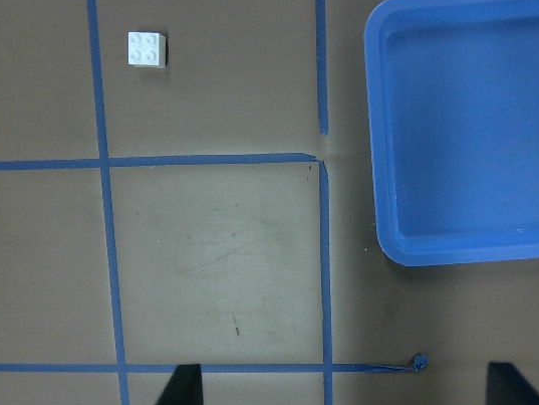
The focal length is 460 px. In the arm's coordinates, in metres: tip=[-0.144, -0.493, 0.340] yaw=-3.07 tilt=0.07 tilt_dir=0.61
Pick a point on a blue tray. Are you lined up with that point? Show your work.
Blue tray: at (499, 83)
Spot straight below the gripper: (340, 208)
Gap right in the image ≈ 0.162 m
Gap up in the image ≈ 0.131 m
Image right, in the arm's axes = (cos(yaw), sin(yaw)) = (cos(-3.07), sin(-3.07)) = (-0.997, -0.072)
Image up, in the arm's axes = (-sin(yaw), cos(yaw)) = (0.072, -0.997)
Move = gap right × image right + gap up × image up = 0.162 × (-0.997, -0.072) + 0.131 × (0.072, -0.997) = (-0.152, -0.142) m
Target = tip + move = (-0.144, -0.493) + (-0.152, -0.142) = (-0.296, -0.635) m
Distance to move = √((-0.152)² + (-0.142)²) = 0.208 m
Lined up (within 0.02 m)? 0.208 ≥ 0.02, so no
